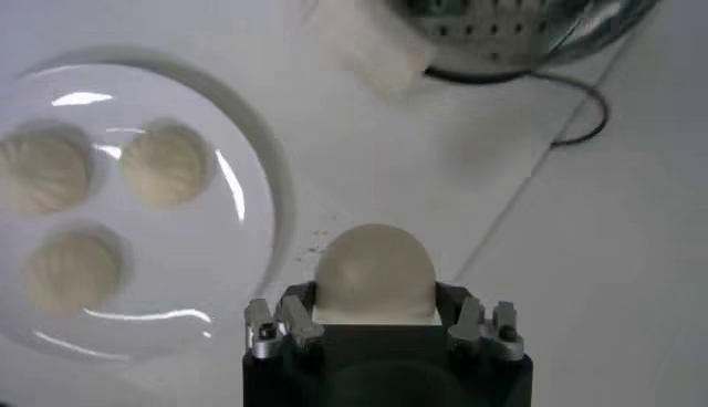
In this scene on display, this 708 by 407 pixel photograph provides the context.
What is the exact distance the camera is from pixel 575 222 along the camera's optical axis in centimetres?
56.1

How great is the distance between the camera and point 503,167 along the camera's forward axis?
1.679ft

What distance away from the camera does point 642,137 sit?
565 mm

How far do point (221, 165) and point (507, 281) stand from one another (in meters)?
0.436

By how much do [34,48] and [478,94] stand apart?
501 mm

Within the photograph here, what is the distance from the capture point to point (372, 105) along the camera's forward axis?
0.452m

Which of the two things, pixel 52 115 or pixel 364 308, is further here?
pixel 52 115

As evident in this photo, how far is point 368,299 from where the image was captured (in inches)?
8.70

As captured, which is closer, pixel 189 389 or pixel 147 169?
pixel 147 169

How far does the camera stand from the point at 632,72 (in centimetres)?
53.5

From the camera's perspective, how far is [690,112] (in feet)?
1.900

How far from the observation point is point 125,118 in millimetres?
383

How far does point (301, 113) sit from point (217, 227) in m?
0.169

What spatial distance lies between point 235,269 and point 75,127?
225 millimetres

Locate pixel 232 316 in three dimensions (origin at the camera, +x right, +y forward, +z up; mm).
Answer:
(-157, 453, -140)

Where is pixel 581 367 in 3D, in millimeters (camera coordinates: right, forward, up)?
(387, 622, -282)

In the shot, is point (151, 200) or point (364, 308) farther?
point (151, 200)
